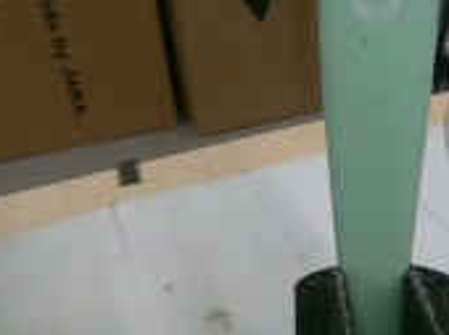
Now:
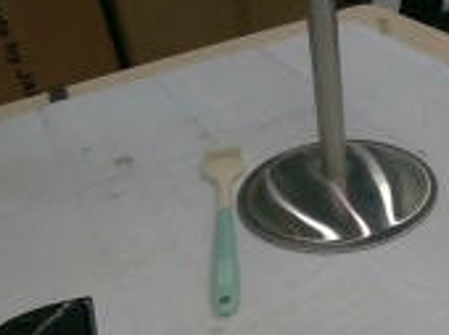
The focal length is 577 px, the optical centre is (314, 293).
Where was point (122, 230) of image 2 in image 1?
out of view
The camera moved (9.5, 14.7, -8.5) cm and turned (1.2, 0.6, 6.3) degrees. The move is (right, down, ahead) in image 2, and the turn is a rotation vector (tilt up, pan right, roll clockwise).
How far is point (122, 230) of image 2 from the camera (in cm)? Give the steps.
Same point in image 1: out of view, so can't triangulate
Depth ~ 41.7 cm
